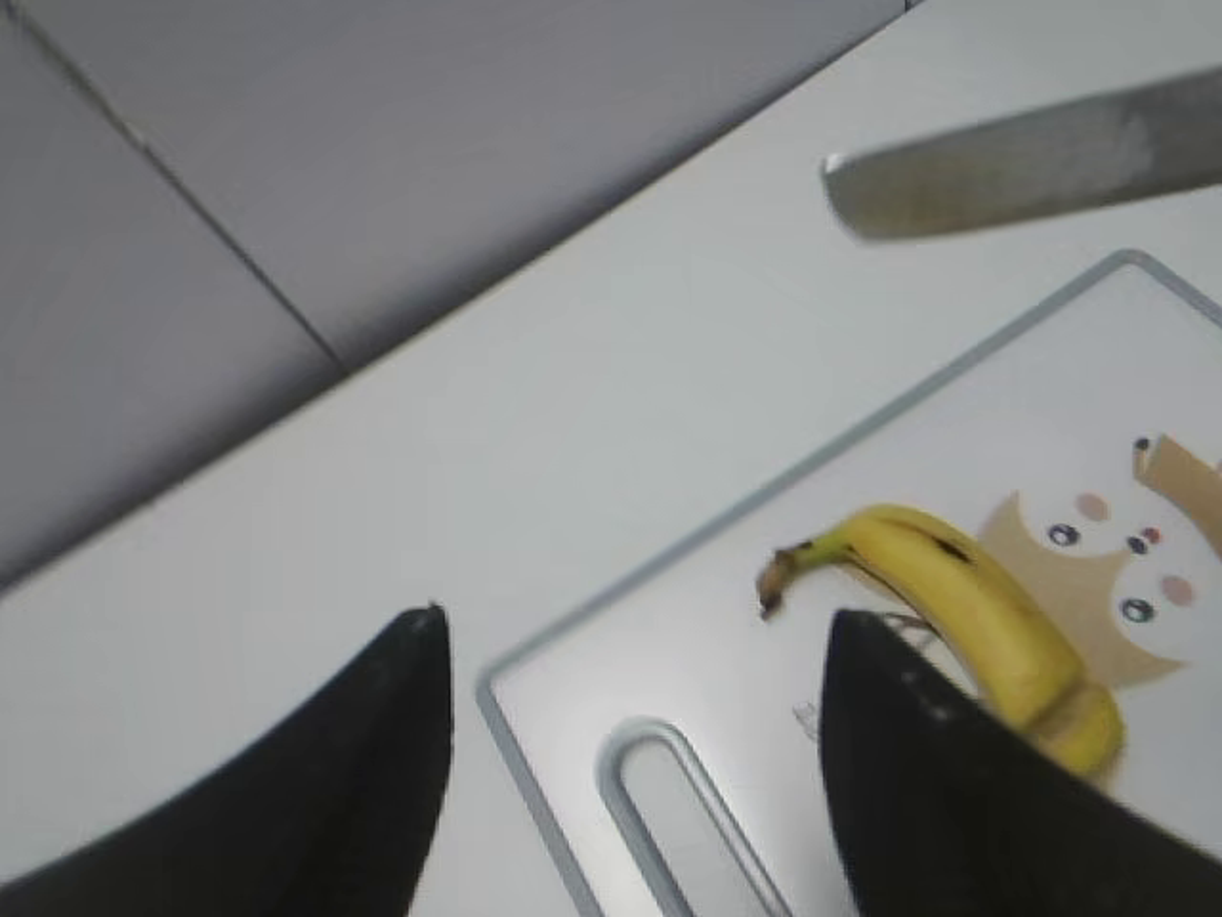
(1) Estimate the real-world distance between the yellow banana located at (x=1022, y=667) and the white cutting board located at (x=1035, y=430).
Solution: Around 11.8 centimetres, point to point.
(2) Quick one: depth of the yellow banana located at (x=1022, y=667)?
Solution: 33.6 centimetres from the camera.
